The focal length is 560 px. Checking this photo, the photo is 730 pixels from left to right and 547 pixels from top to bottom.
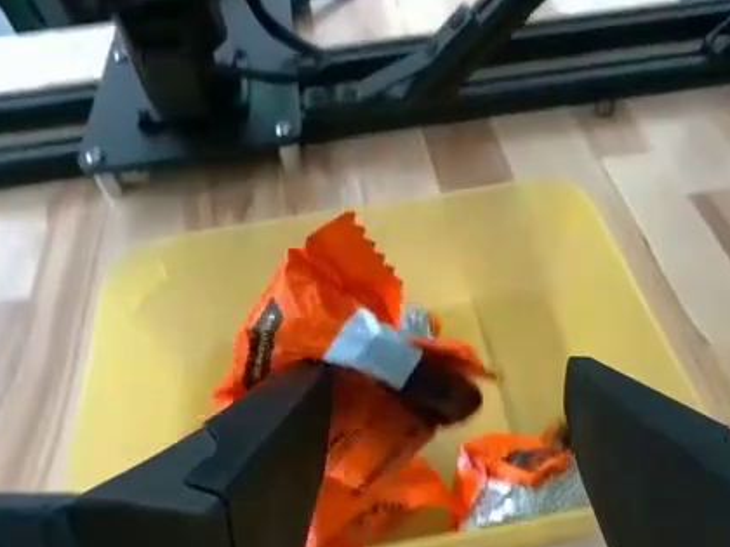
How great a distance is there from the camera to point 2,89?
413 millimetres

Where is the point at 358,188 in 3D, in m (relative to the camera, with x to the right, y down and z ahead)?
(-0.003, -0.049, 0.327)

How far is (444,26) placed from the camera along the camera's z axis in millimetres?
329

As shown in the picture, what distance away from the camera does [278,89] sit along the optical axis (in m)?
0.35

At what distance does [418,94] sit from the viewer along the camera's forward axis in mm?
337

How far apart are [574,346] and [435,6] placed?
12.25 inches

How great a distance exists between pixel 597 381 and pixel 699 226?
0.791 ft

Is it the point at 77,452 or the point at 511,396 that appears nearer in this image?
the point at 77,452

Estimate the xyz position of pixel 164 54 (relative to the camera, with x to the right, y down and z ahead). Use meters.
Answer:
(-0.105, -0.116, 0.307)

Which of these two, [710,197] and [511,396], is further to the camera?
[710,197]

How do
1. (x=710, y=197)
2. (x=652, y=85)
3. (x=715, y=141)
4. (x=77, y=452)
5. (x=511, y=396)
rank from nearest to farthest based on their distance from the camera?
(x=77, y=452) < (x=511, y=396) < (x=710, y=197) < (x=715, y=141) < (x=652, y=85)

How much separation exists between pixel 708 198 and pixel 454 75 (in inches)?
6.25

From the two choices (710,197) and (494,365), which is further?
(710,197)

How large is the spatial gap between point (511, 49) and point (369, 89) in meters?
0.10

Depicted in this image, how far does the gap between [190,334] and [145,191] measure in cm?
15.7

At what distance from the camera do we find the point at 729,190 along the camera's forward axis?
0.30 meters

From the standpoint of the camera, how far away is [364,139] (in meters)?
0.35

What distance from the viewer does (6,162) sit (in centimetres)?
35.1

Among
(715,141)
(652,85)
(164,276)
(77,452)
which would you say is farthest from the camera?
(652,85)

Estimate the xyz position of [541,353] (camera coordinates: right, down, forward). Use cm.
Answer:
(7.9, 3.6, 24.7)

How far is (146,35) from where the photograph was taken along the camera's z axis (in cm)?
30.0

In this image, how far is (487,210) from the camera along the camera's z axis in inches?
9.12

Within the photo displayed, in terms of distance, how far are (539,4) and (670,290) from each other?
16.9 centimetres
